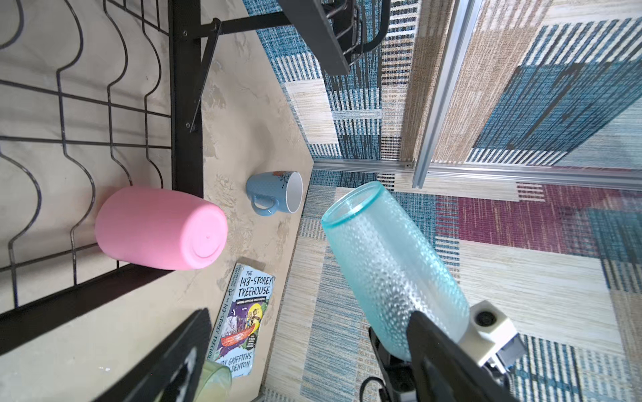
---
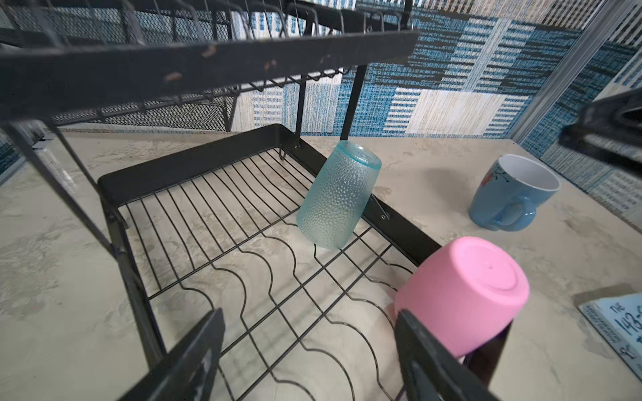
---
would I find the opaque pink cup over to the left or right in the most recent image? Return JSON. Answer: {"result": "right"}
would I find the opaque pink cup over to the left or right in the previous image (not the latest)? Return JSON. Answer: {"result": "left"}
